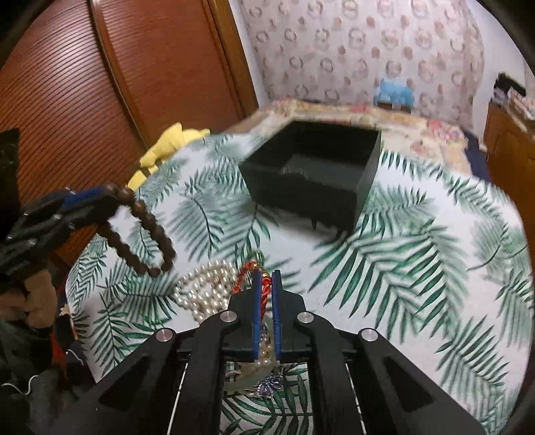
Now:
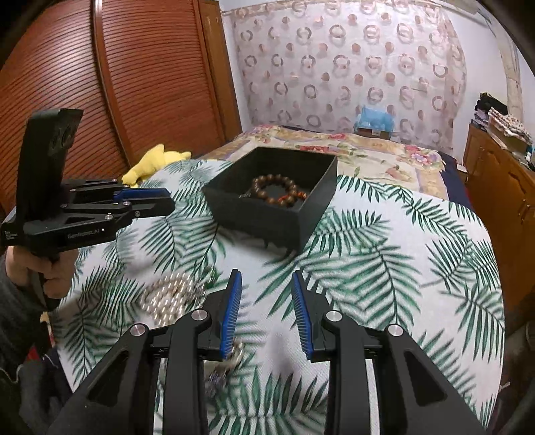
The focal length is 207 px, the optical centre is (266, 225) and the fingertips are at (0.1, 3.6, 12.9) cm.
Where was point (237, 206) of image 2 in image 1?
[281, 183]
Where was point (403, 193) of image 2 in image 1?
[442, 172]
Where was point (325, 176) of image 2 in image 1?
[374, 151]
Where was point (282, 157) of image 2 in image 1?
[322, 131]
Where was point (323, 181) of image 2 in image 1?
[373, 156]
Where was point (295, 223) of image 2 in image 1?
[352, 200]
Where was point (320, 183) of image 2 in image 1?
[371, 159]
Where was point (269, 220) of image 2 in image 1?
[319, 198]
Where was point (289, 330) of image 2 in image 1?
[348, 318]
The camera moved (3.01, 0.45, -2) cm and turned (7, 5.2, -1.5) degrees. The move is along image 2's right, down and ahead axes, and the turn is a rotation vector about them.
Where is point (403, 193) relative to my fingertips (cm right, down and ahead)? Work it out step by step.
In image 1: (442, 172)
Lens distortion: too large to triangulate
Depth by eye: about 25.9 cm
Right of the camera: about 20.7 cm
Down from the camera: about -4.8 cm
From the fingertips = (right, down, depth) - fingertips = (20.7, -4.8, 25.9) - (0.1, 3.6, 12.9) = (20.6, -8.4, 13.0) cm
Would the fingertips close on that exact spot? no
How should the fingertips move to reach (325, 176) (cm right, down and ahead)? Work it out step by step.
In image 1: (374, 151)
Lens distortion: too large to triangulate
Depth by eye: about 21.5 cm
Right of the camera: about 6.4 cm
Down from the camera: about -5.4 cm
From the fingertips = (right, down, depth) - fingertips = (6.4, -5.4, 21.5) - (0.1, 3.6, 12.9) = (6.3, -9.0, 8.6) cm
Would the fingertips close on that exact spot? no
